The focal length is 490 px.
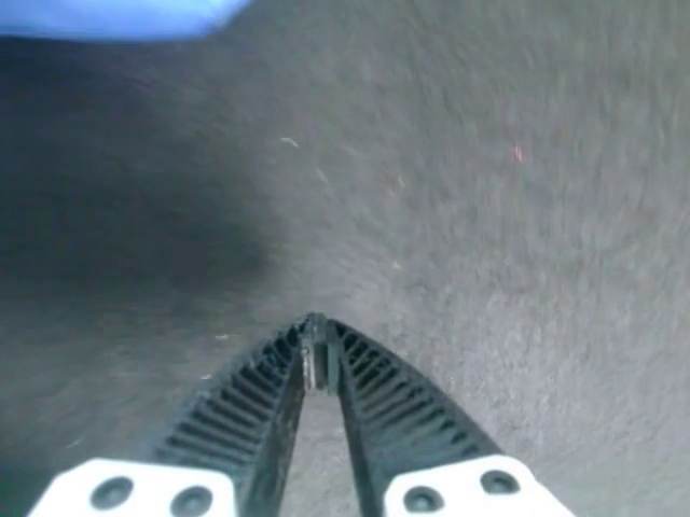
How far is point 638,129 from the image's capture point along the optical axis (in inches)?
6.72

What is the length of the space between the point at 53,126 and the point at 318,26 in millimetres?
85

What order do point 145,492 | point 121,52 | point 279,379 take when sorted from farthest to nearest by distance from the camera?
1. point 121,52
2. point 279,379
3. point 145,492

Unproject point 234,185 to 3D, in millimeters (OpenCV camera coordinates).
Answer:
(-33, -21, 154)

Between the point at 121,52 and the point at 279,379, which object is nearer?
the point at 279,379

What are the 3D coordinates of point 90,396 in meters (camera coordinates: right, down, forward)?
(-0.079, 0.046, 0.156)

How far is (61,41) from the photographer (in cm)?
14.2

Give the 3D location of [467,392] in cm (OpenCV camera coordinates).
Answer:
(4.5, 5.0, 17.5)

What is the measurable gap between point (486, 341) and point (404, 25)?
0.11 meters

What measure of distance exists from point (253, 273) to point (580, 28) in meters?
0.14

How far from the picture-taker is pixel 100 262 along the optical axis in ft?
0.50

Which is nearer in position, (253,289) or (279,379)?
(279,379)

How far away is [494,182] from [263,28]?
89 mm

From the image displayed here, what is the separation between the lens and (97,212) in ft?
0.49

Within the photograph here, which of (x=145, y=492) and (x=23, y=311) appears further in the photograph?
(x=23, y=311)

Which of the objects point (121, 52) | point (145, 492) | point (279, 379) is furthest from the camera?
point (121, 52)

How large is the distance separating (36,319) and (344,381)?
10.4 cm

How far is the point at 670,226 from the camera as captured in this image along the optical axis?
177mm

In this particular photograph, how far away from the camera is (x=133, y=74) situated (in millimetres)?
146

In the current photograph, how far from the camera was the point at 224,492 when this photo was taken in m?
0.07

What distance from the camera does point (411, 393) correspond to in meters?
0.10

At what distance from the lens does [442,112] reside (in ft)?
0.53

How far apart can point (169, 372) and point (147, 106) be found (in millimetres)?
83
